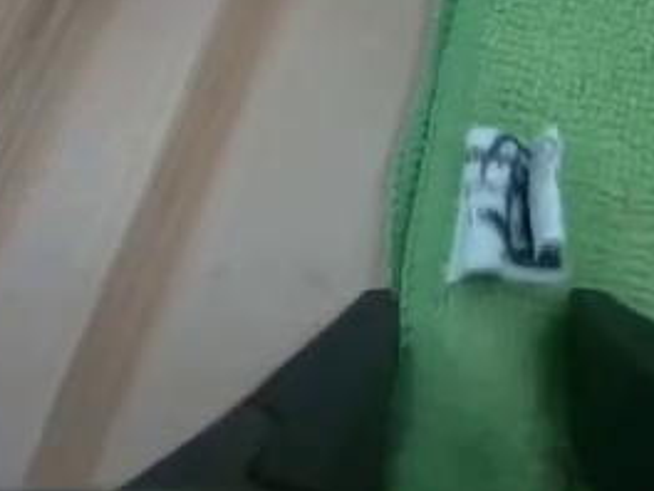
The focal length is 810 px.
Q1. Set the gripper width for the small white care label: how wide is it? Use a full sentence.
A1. Side to side, the width of the small white care label is about 1.4 cm.

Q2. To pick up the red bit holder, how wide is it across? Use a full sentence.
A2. I can't see the red bit holder here.

